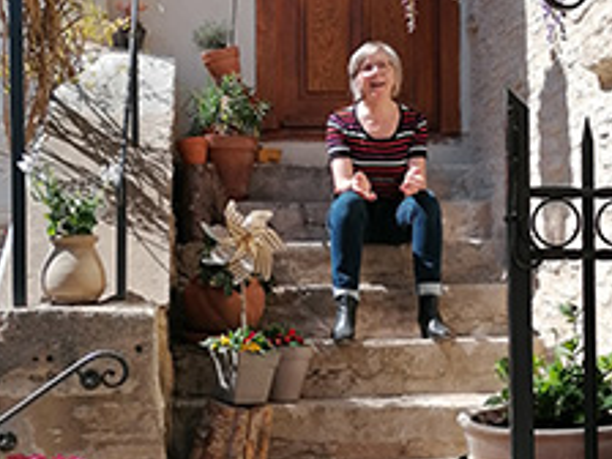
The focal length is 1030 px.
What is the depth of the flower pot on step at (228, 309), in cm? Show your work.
Opposite edges: (180, 306), (266, 306)
Real size ≈ 28.9 cm
Apparent size = 266 − 180 = 86 px
Depth = focal length × real size ÷ apparent size = 1030 × 28.9 ÷ 86 = 346.1 cm
